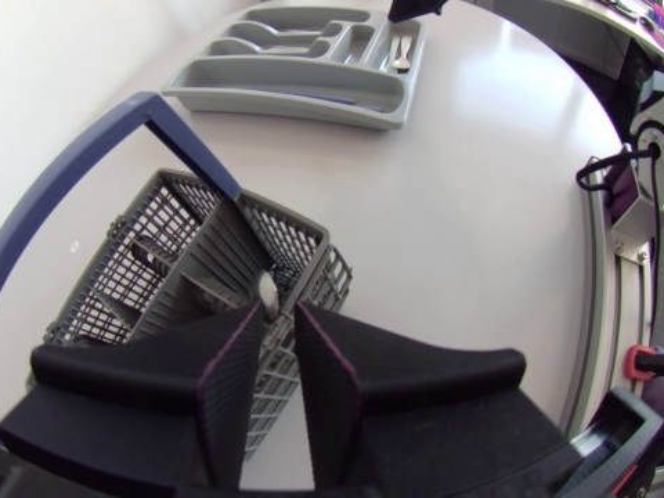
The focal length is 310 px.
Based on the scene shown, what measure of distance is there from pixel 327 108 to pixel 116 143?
27.0 cm

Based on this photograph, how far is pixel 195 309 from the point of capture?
18.6 cm

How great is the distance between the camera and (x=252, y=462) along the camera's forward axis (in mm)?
214

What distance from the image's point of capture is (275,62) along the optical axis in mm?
376

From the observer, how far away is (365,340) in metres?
0.064

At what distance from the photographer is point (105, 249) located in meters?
0.187

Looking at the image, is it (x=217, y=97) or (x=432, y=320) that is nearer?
(x=432, y=320)

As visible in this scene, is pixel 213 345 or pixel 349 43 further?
pixel 349 43

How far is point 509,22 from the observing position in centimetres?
45.2

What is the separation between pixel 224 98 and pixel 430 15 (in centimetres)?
45.0

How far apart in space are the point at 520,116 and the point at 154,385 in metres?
0.452

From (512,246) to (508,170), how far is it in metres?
0.093

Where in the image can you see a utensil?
(267,288)

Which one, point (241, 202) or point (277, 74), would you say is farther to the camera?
point (277, 74)

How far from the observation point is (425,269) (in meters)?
0.273

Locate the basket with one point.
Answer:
(169, 227)

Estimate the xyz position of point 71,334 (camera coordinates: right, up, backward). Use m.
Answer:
(-0.194, -0.072, -0.172)

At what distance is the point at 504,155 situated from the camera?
1.029 ft

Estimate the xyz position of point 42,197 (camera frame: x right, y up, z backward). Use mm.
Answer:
(-97, 16, -72)
